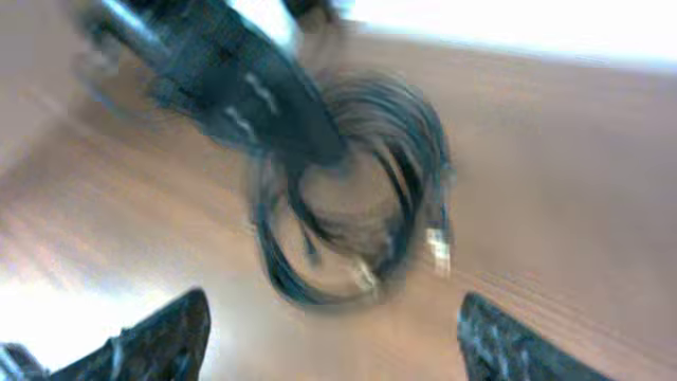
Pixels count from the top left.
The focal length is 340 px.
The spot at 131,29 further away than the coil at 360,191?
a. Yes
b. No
b
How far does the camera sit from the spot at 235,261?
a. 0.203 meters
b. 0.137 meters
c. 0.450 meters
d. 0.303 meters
c
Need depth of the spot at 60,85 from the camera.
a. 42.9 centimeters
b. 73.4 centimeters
b
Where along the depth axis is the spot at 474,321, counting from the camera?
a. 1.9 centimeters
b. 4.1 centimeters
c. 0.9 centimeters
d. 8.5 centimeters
d
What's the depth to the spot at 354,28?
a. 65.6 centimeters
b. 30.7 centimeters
a
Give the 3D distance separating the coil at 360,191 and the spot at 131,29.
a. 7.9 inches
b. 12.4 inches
b
